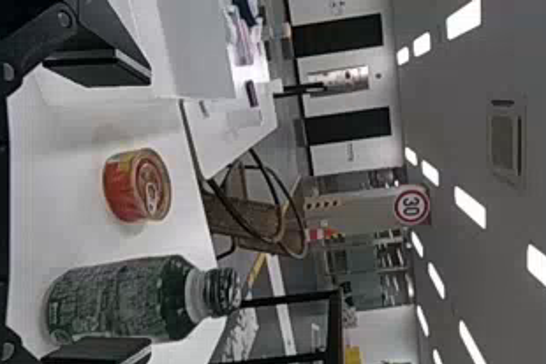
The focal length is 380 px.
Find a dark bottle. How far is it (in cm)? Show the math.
Location: (118, 301)
Endpoints: (46, 300), (243, 297)
Size in pixels = √((243 - 46)² + (300 - 297)²) = 197 px
Actual size ≈ 13.9 cm
Depth = focal length × actual size / size in pixels = 380 × 13.9 / 197 = 26.8 cm
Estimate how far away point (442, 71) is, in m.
5.553
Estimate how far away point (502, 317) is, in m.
4.446
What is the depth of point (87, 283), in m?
0.276
